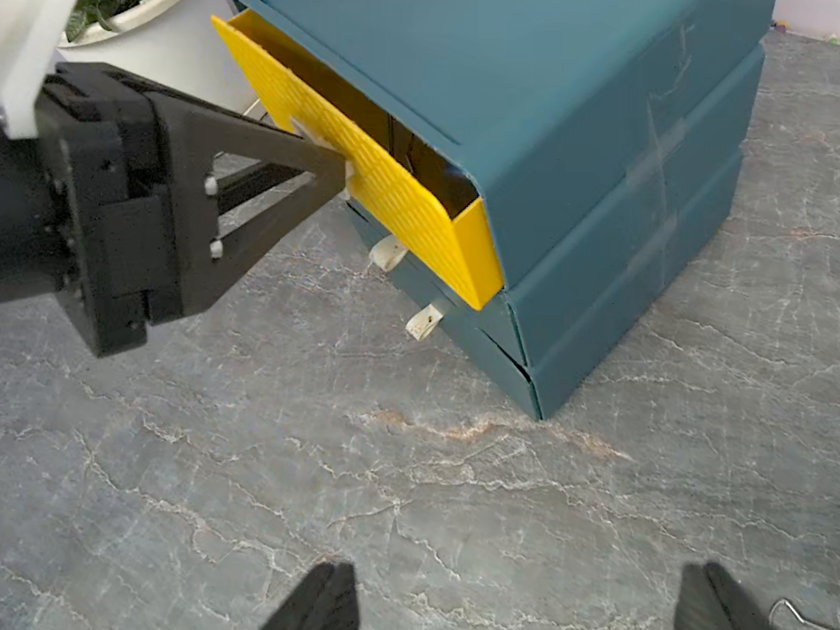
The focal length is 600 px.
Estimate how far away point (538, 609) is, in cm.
33.2
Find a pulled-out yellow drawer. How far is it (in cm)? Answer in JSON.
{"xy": [314, 103], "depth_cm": 24.4}
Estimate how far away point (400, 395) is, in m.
0.413
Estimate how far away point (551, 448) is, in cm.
37.9
